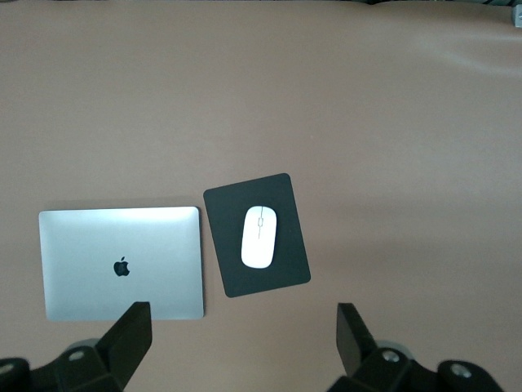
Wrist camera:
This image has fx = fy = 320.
How wide should I open the fingers to get around the mouse in millimeters? Roughly is fine. -> 57 mm
The mouse length in millimeters? Roughly is fine. -> 114 mm
